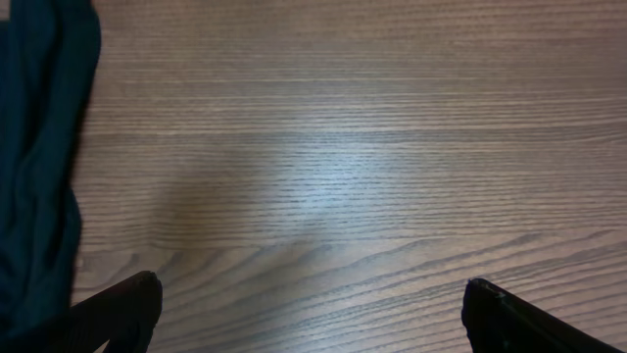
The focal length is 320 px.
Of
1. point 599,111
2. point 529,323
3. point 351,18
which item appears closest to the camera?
point 529,323

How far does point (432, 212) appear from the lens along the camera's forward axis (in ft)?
0.885

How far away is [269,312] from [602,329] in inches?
11.62

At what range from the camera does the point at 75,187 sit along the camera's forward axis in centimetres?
23.7

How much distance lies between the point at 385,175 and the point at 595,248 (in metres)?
0.208

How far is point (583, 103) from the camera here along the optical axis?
0.295 meters

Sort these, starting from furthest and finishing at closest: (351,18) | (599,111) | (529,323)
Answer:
(599,111)
(351,18)
(529,323)

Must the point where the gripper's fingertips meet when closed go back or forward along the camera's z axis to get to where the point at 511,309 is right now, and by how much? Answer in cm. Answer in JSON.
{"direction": "back", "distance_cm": 2.1}

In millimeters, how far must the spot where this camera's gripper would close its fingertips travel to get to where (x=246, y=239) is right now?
164

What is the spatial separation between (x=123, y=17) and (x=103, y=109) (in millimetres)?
76

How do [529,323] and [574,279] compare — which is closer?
[529,323]

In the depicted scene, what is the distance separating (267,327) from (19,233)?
0.185m

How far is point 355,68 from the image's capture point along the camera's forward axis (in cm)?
27.0

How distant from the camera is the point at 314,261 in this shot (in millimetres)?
255

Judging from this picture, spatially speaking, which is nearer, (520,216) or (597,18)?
(520,216)

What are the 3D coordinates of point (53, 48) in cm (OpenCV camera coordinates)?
(-18.9, -9.3, 22.7)

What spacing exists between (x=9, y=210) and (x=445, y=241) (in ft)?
1.065

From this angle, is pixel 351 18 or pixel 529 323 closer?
pixel 529 323

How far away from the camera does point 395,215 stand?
266 mm

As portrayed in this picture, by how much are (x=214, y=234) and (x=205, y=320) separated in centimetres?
6.5

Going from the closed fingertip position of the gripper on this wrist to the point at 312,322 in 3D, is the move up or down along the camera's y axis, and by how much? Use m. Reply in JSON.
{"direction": "down", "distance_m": 0.081}

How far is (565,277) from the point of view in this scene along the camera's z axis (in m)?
0.281

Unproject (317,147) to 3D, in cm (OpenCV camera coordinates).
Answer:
(0.2, -2.5, 26.2)

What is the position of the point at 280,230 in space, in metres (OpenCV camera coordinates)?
(-0.027, 0.042, 0.253)

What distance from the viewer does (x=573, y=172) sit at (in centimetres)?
28.9

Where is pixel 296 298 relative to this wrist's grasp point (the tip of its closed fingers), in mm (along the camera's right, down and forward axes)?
(-14, 62, 156)

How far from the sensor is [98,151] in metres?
0.241
